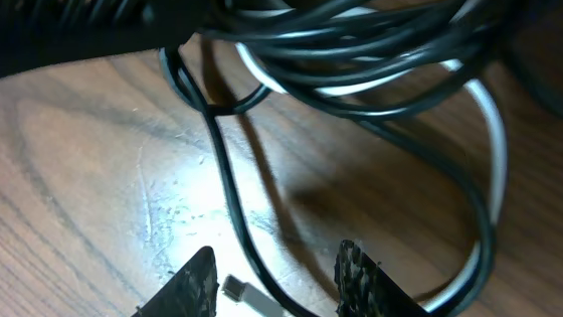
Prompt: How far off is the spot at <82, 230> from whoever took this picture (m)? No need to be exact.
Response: 0.15m

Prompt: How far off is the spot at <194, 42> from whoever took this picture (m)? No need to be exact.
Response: 0.13m

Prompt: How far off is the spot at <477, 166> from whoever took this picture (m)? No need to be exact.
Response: 0.11m

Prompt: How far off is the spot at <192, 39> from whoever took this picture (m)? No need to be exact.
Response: 0.13m

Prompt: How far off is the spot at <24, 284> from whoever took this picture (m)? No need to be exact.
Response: 0.15m

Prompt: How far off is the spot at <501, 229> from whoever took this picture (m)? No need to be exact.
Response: 0.11m

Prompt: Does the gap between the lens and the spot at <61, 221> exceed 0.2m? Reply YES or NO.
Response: NO

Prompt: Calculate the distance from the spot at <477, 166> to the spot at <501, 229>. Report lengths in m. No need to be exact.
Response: 0.02m

